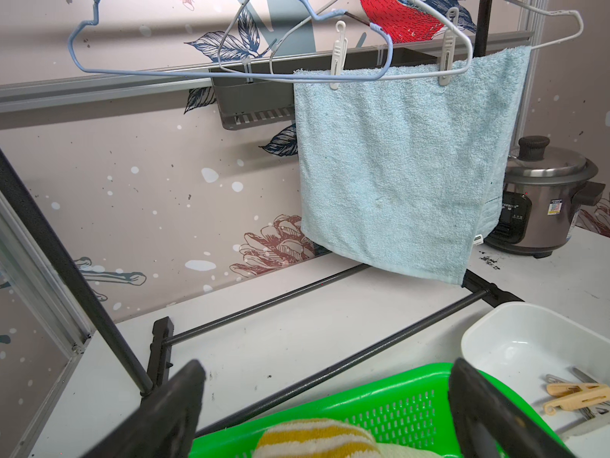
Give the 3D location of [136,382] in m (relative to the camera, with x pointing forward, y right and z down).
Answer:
(0.382, -0.234, 0.200)

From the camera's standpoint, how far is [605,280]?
1.438 feet

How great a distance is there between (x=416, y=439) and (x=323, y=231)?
11.91 inches

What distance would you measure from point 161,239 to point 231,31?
0.42 m

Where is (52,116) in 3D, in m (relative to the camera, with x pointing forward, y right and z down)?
(0.465, -0.424, -0.178)

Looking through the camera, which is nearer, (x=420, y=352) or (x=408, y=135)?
(x=408, y=135)

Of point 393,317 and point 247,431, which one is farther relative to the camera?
point 393,317

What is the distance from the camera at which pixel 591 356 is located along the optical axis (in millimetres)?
302

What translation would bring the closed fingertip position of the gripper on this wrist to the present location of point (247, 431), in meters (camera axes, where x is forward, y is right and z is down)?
(0.157, -0.061, 0.131)

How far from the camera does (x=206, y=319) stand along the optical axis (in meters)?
0.54

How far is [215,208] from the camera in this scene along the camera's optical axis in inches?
23.70

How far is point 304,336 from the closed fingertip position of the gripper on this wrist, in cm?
38.7

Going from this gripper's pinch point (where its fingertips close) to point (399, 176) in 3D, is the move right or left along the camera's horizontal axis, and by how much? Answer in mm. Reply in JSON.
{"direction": "right", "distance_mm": 143}

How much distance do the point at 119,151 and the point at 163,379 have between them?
0.39m

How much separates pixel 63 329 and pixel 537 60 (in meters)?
1.27

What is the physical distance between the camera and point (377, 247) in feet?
1.48

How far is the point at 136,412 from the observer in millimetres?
75

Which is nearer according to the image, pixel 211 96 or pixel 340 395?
pixel 340 395

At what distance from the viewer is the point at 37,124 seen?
46.3 cm

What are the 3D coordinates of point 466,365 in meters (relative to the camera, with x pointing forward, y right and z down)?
(0.084, 0.055, 0.043)

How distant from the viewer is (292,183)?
2.073 feet

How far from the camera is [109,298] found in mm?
603

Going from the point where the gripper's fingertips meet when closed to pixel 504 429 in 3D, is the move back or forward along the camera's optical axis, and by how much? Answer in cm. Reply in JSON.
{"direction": "back", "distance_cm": 3.2}

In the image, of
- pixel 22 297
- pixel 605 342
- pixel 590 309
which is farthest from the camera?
pixel 22 297

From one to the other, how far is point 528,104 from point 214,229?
0.91 metres

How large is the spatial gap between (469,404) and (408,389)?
218mm

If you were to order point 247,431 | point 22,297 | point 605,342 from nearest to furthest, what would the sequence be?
1. point 247,431
2. point 605,342
3. point 22,297
